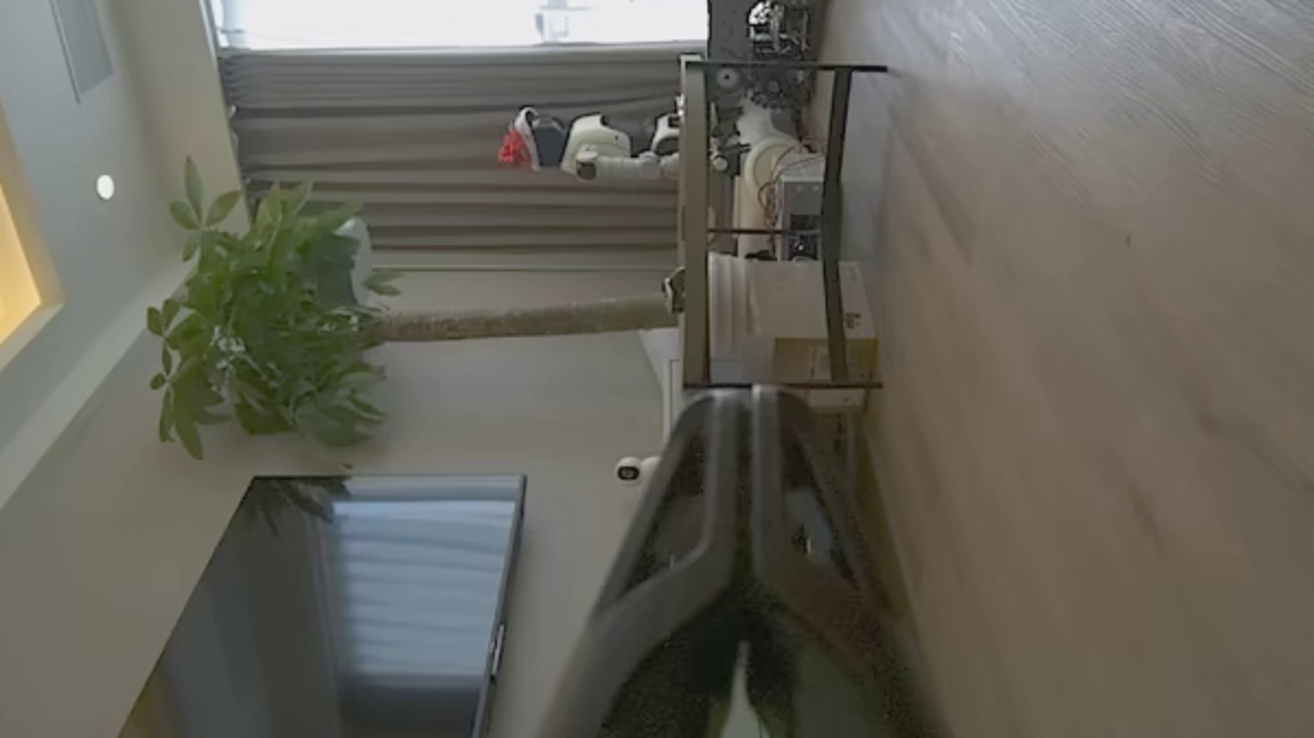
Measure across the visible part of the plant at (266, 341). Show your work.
Physical size: about 84.0 cm
Edges: (258, 431), (282, 192)
Size in pixels = sqrt((282 - 258)^2 + (431 - 192)^2) = 240 px
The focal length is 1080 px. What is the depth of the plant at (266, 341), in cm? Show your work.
Depth = focal length * physical size / size in pixels = 1080 * 84.0 / 240 = 378.0 cm
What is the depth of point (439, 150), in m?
4.119
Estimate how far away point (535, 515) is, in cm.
331.6
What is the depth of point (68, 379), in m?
3.624
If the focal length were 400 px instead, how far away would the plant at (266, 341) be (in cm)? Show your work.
Depth = focal length * physical size / size in pixels = 400 * 84.0 / 240 = 140.0 cm
